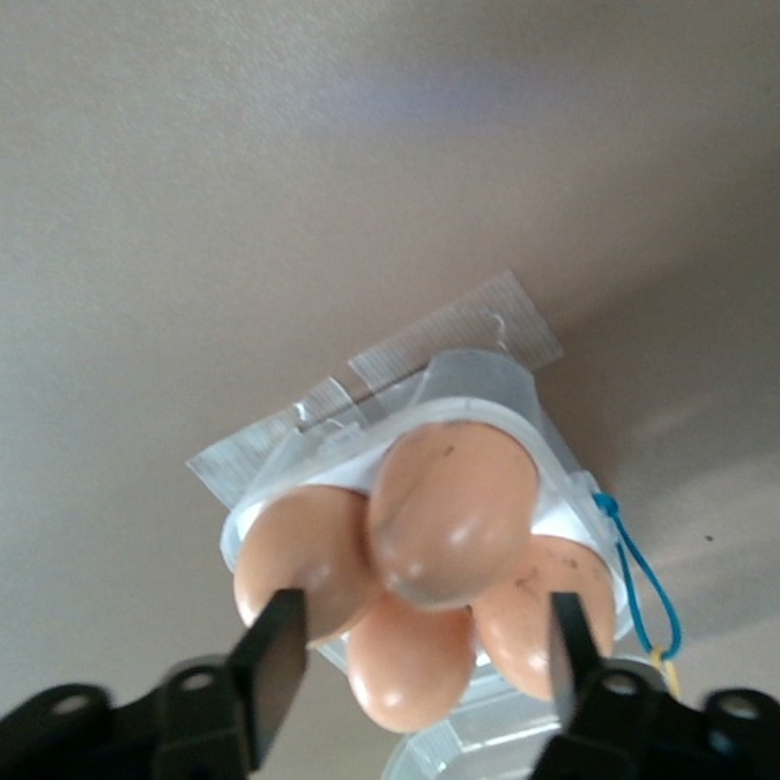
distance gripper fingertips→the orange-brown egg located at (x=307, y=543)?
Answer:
Estimated at 3.8 centimeters.
